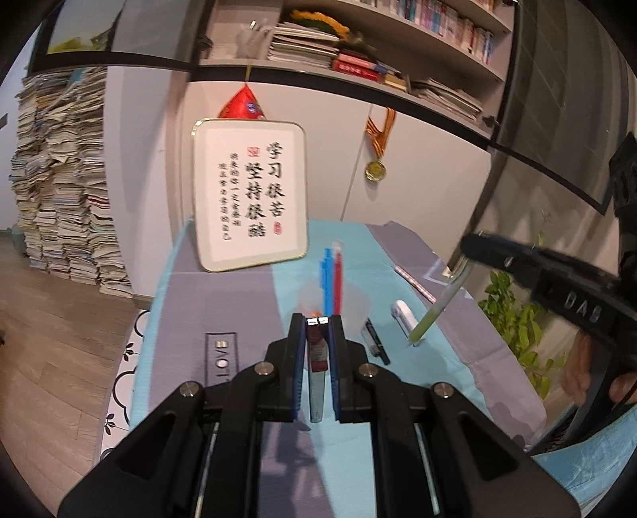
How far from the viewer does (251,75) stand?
0.495 metres

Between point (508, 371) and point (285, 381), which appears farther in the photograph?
point (508, 371)

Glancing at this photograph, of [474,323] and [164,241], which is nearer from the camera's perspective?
[474,323]

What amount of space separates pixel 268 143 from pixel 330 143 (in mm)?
323

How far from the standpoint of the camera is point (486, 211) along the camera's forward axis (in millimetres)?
845

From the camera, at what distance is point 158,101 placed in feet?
1.363

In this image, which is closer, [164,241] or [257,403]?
[257,403]

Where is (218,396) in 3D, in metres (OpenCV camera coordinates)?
(-0.034, 0.046, 0.068)

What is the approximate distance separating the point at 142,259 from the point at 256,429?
868mm

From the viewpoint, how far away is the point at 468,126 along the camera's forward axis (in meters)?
0.644

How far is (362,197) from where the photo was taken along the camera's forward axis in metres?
0.751

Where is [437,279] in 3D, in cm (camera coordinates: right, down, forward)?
(25.3, 4.2, 47.9)

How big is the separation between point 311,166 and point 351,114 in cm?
19.1

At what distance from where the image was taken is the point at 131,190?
1.770 feet

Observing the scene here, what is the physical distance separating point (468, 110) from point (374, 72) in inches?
18.48

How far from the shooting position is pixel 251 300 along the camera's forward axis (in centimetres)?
33.6

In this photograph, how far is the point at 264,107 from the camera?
0.538 metres
